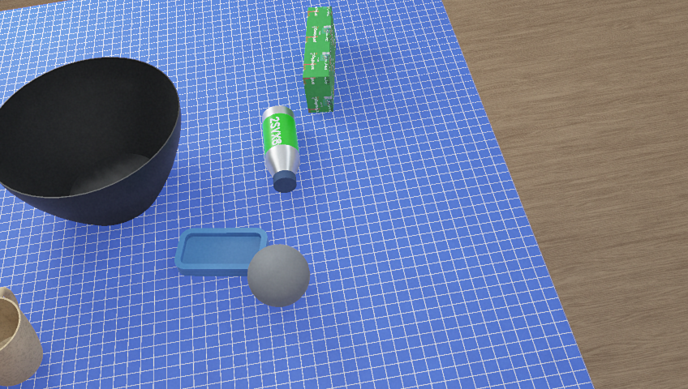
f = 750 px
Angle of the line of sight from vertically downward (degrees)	39
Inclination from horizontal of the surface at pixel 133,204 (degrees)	64
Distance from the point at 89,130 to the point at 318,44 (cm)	33.8
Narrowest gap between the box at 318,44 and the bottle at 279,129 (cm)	3.0
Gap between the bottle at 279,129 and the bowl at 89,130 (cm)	11.2
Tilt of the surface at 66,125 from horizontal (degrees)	64
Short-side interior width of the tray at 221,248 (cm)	4.6
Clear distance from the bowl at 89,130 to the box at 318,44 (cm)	17.4
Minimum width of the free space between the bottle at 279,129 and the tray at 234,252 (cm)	6.1
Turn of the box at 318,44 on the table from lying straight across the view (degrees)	89
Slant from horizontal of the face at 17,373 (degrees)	83
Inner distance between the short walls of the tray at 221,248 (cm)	9.6
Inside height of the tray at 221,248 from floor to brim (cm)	0.8
